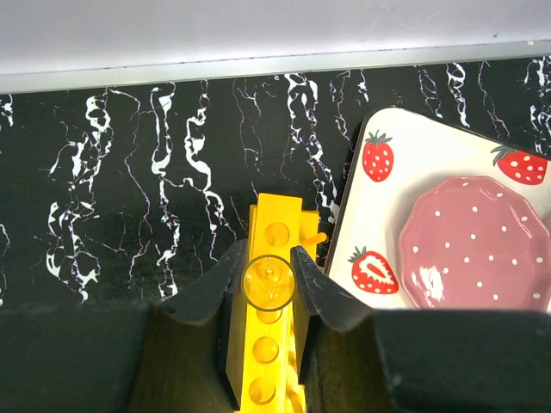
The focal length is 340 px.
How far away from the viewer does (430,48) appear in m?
0.446

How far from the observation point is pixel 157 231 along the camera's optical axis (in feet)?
1.198

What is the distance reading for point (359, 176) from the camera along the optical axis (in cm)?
39.5

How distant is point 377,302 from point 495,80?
1.122 feet

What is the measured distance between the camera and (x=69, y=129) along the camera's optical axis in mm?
369

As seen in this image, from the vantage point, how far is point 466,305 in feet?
1.256

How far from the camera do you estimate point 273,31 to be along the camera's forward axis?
0.379 m

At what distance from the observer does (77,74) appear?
1.244 feet

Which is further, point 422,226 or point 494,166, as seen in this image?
point 494,166

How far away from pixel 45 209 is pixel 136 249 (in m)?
0.105

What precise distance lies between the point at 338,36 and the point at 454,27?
0.152 meters

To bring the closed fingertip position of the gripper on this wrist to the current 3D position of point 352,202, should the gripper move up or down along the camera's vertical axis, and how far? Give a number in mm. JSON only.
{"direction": "up", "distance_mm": 27}

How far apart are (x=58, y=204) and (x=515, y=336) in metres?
0.413

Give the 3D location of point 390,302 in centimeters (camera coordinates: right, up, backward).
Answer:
(12.9, -10.6, -38.1)

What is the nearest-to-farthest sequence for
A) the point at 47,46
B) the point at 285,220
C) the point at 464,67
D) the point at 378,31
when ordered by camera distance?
the point at 285,220 → the point at 47,46 → the point at 378,31 → the point at 464,67

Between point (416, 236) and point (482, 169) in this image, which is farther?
point (482, 169)

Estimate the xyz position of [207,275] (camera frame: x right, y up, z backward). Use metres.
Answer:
(-0.021, -0.020, -0.102)

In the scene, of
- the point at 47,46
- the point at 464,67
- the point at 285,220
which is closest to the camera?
the point at 285,220

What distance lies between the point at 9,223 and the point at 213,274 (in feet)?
1.168

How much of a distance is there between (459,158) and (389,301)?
7.86 inches

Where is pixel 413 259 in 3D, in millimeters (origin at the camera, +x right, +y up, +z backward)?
(156, -57, -382)

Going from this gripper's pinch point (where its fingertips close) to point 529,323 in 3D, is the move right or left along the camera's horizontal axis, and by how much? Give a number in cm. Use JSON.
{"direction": "right", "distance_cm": 2.8}

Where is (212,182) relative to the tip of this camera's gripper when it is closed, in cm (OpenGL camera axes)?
(-7.1, 5.0, -23.1)

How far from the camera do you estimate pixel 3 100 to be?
0.365 m

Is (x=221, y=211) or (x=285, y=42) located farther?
(x=285, y=42)

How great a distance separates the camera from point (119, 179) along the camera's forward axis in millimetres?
368

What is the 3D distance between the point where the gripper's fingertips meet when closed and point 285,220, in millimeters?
143
